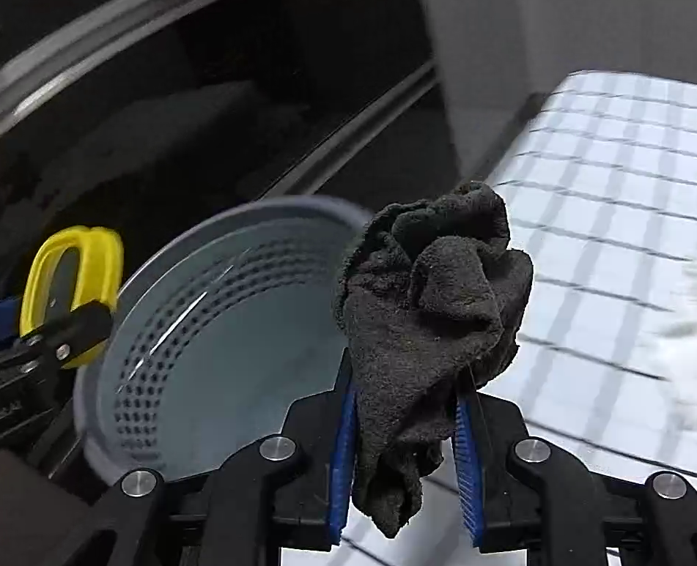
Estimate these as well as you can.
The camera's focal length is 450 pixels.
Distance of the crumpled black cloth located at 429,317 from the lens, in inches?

4.3

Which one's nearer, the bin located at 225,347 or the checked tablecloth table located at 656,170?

checked tablecloth table

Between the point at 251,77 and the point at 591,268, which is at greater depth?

point at 251,77

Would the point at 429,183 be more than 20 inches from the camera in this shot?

Yep

